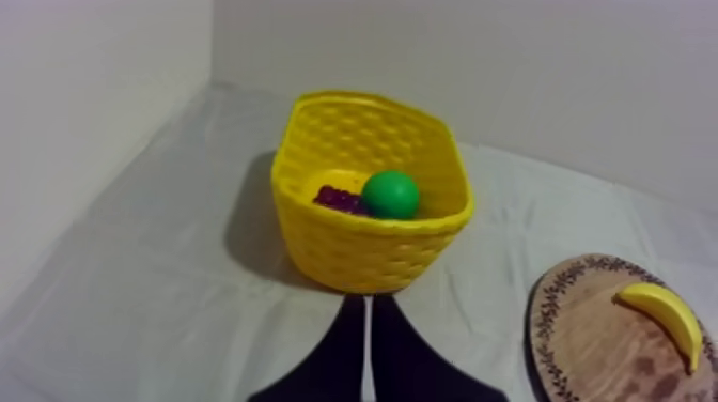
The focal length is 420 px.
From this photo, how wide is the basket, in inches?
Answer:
I'd estimate 6.8 inches.
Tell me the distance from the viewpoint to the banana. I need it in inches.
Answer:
That's 15.9 inches.
